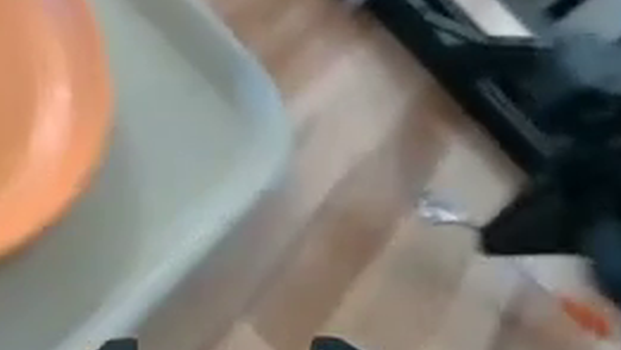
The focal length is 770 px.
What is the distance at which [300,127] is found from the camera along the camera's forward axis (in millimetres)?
482

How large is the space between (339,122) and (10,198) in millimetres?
251

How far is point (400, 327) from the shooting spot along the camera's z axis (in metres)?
0.44

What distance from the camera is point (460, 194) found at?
0.55 metres

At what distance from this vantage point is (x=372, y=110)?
0.54m

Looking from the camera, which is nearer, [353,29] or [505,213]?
[505,213]

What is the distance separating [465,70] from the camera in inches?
23.83

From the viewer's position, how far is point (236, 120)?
44.7 centimetres

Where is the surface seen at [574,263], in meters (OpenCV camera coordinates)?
(0.185, 0.065, 0.593)

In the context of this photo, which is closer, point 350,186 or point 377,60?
point 350,186

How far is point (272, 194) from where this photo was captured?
0.43m

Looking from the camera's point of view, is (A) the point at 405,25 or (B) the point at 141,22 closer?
(B) the point at 141,22

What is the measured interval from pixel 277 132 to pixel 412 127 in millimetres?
147

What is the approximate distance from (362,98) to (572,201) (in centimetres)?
15.5

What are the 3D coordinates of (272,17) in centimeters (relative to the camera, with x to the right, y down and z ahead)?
(-2.7, -10.3, 52.5)

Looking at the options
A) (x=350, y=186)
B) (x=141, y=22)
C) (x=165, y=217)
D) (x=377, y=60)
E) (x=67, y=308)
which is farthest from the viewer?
(x=377, y=60)

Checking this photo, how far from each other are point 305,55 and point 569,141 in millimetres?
175

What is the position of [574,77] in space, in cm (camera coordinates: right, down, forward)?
(12.0, -4.4, 39.3)

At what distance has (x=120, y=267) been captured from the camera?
1.122ft

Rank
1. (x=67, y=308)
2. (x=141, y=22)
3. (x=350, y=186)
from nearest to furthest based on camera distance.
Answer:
(x=67, y=308), (x=141, y=22), (x=350, y=186)

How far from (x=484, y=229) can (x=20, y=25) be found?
0.30m

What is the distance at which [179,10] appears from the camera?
0.45 meters

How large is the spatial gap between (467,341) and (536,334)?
2.67 inches
